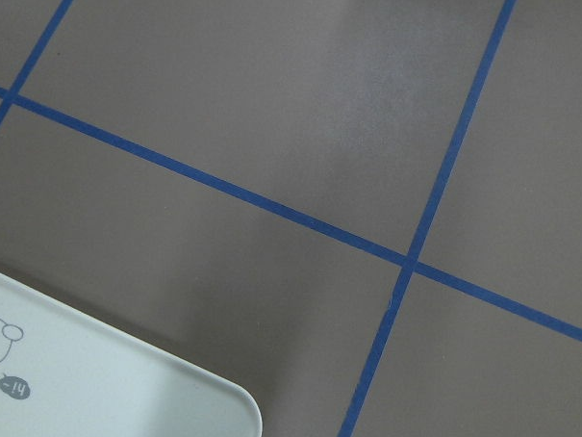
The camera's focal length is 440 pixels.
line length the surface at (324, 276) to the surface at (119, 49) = 0.29 meters
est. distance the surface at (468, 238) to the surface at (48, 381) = 0.38 meters
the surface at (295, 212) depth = 0.40 meters
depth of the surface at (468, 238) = 0.40 meters
